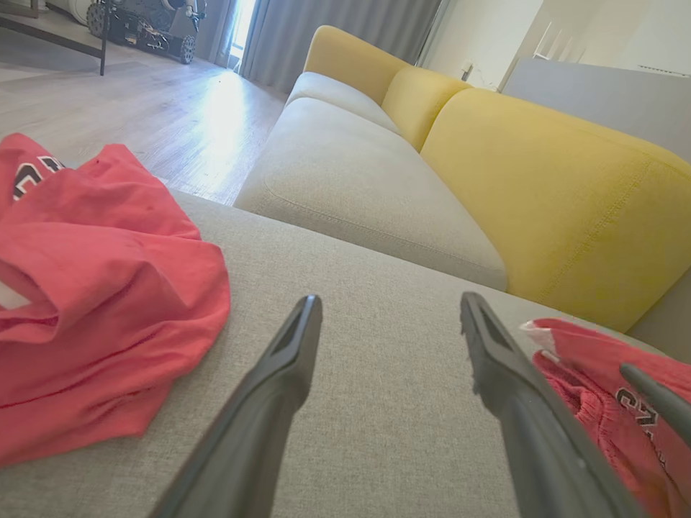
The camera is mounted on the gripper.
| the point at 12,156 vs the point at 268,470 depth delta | 171 millimetres |
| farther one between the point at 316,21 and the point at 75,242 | The point at 316,21 |
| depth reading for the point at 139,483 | 166 millimetres |
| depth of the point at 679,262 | 641 millimetres |
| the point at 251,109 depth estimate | 2455 millimetres |
